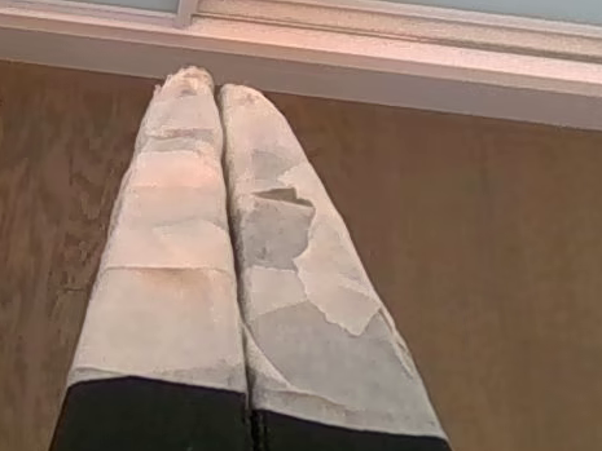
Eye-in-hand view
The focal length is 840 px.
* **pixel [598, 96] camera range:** 33.3 in
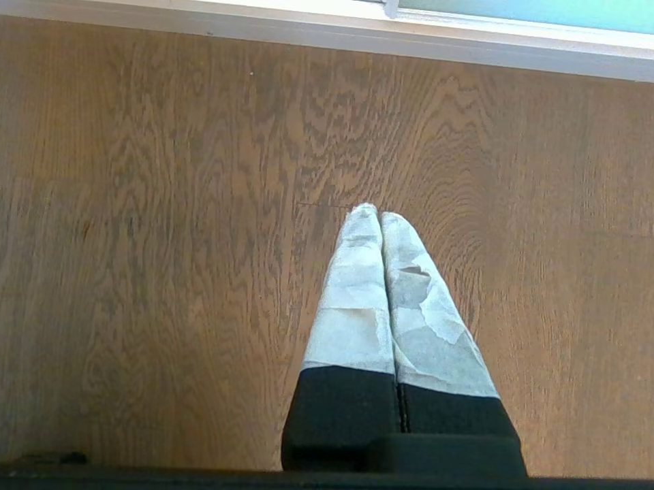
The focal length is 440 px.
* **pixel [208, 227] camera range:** 24.0 in
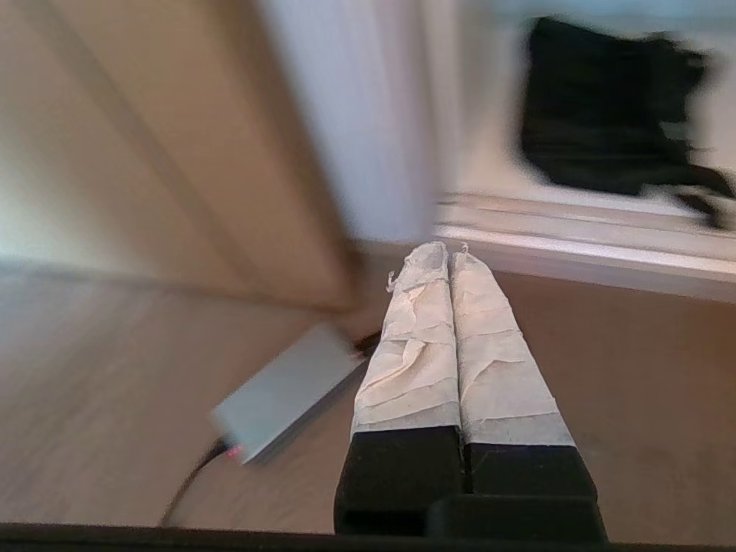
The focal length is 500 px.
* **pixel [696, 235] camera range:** 28.9 in
